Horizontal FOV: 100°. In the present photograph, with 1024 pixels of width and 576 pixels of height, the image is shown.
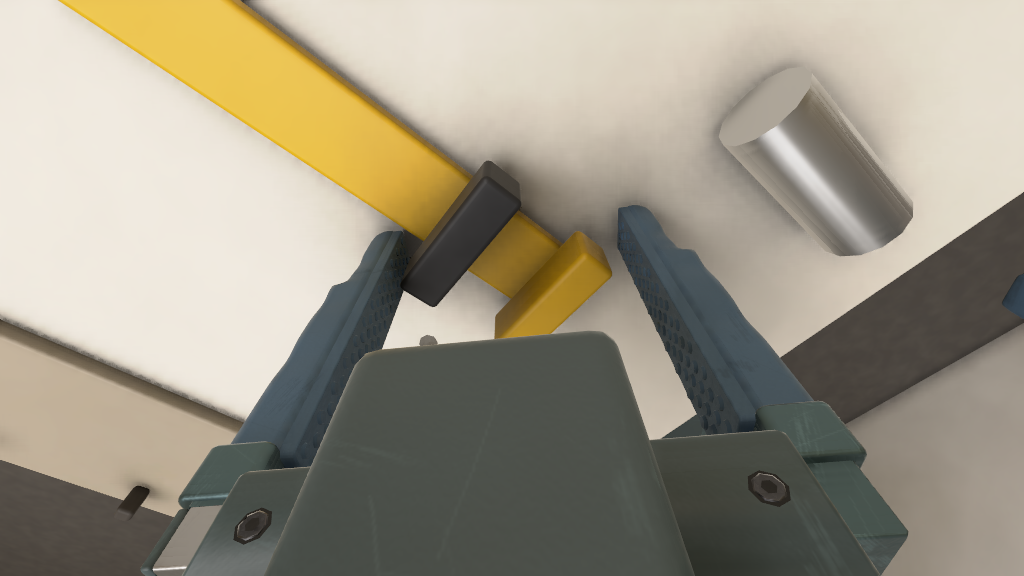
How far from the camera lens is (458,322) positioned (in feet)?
0.620

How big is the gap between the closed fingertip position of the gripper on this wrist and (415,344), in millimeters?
68

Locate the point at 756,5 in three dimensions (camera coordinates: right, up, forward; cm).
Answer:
(7.2, 8.3, 12.8)

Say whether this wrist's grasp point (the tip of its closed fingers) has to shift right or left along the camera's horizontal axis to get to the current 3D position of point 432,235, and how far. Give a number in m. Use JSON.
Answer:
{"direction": "left", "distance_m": 0.027}

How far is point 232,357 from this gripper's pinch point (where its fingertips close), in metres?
0.141

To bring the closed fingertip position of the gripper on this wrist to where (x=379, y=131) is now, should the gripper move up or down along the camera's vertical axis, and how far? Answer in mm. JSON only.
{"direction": "up", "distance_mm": 31}

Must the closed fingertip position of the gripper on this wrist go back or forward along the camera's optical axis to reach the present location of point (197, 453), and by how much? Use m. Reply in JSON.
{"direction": "forward", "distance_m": 0.054}

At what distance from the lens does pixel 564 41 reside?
133 millimetres

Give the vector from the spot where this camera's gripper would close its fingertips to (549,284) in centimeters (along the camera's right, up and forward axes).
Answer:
(1.3, -1.8, -1.8)

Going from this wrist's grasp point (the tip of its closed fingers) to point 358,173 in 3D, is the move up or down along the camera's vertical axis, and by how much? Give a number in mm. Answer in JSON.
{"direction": "up", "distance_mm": 19}

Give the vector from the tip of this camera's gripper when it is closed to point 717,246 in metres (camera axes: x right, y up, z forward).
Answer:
(0.081, -0.003, 0.003)

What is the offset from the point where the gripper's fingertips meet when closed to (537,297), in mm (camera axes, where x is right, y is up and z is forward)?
(9, -22, -16)

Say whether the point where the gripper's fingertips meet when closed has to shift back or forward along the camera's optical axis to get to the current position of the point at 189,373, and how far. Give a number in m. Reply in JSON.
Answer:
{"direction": "forward", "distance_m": 0.036}

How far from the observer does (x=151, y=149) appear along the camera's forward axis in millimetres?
148

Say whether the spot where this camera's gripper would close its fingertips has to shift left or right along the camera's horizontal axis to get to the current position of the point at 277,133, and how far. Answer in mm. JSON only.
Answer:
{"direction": "left", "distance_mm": 75}

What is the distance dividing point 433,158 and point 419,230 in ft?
0.088

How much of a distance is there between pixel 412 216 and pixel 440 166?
0.83 inches

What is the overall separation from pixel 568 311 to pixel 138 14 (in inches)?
6.03

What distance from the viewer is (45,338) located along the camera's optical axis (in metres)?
0.191

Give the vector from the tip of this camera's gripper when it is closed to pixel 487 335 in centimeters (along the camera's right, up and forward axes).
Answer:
(-1.1, -4.0, 2.5)
